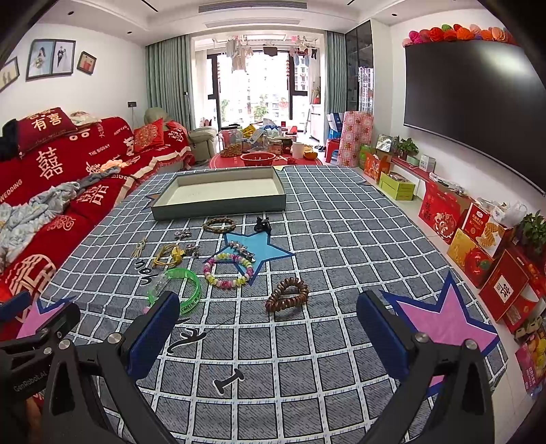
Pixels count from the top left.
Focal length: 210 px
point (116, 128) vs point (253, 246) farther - Point (116, 128).
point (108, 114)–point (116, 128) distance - 0.44 meters.
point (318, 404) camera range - 0.14 meters.
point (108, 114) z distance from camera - 1.69 meters.
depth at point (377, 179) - 2.06 meters.
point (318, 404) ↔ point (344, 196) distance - 0.45 meters.
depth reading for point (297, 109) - 4.24 meters.
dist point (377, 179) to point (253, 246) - 2.22 meters.
